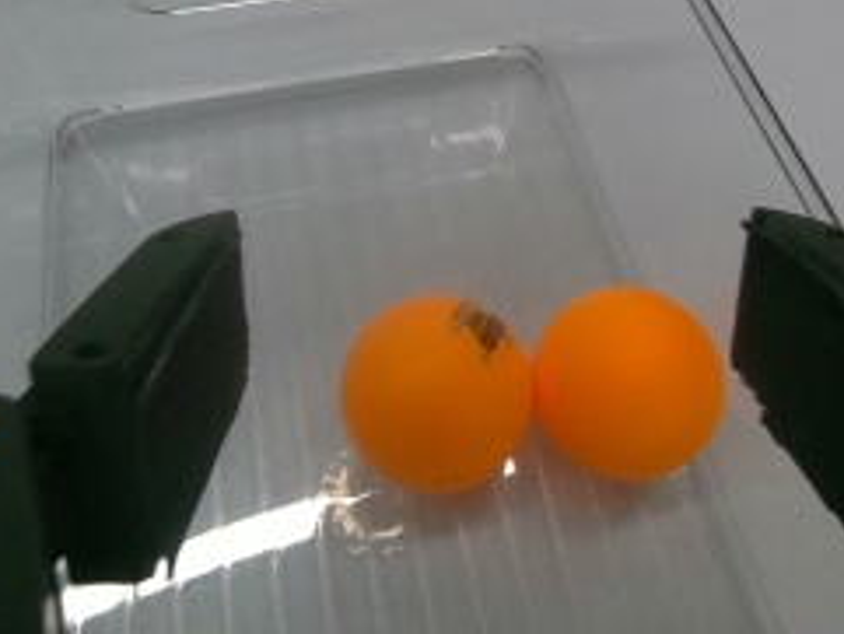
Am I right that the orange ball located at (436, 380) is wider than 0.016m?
yes

